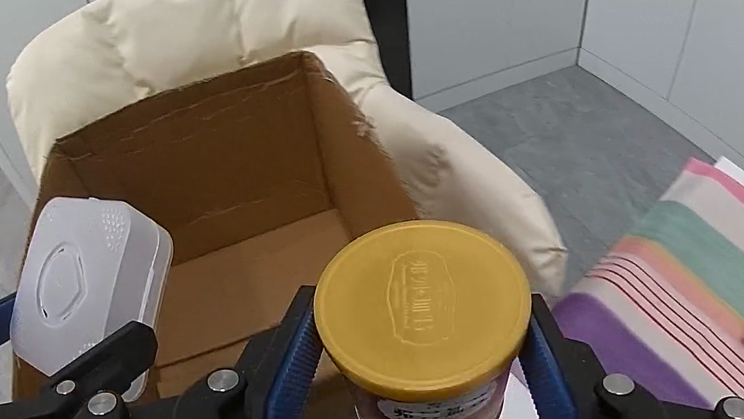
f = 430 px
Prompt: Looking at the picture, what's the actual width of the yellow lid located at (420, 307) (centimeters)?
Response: approximately 5.3 centimeters

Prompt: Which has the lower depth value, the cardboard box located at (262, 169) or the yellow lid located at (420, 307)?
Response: the yellow lid

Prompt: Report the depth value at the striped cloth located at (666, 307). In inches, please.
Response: approximately 14.3 inches

